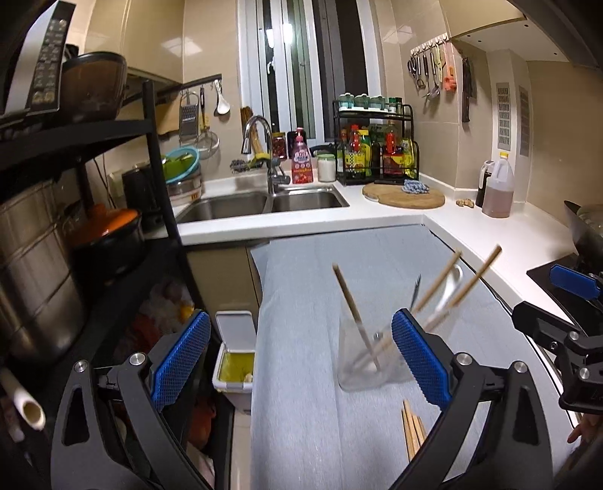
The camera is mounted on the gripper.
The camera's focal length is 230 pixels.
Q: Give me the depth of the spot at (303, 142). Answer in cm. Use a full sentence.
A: Relative to the camera, the spot at (303, 142) sits at a depth of 107.1 centimetres.
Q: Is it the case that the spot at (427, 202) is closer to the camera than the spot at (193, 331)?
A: no
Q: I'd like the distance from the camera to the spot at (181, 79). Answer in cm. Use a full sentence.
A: The estimated depth of the spot at (181, 79) from the camera is 86.5 centimetres.
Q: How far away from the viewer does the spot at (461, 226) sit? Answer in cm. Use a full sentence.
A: The spot at (461, 226) lies at roughly 59.6 centimetres from the camera.
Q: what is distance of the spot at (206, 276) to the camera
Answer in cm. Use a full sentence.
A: Seen from the camera, the spot at (206, 276) lies at a depth of 76.4 centimetres.
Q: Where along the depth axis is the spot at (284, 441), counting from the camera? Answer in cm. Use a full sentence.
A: The spot at (284, 441) is at a depth of 21.2 centimetres.
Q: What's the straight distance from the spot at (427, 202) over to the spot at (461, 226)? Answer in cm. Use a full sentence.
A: In the real scene, the spot at (427, 202) and the spot at (461, 226) are separated by 18.0 centimetres, point to point.
